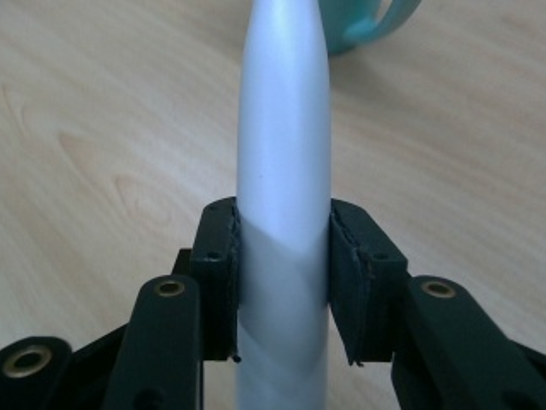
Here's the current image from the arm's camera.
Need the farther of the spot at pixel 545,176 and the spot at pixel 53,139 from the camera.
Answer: I'd go with the spot at pixel 53,139.
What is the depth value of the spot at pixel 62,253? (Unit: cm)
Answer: The spot at pixel 62,253 sits about 19.8 cm away.
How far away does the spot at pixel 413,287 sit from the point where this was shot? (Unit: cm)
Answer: Its depth is about 7.3 cm.
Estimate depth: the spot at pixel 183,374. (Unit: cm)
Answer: Its depth is about 5.0 cm.
